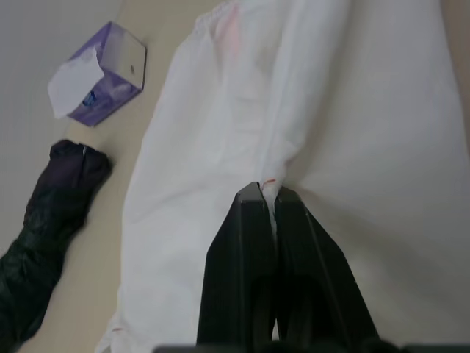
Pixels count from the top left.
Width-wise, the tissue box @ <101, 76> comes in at 9.4 cm.
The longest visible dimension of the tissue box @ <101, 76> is 15.8 cm.
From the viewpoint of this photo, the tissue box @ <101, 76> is 35.4 cm away.
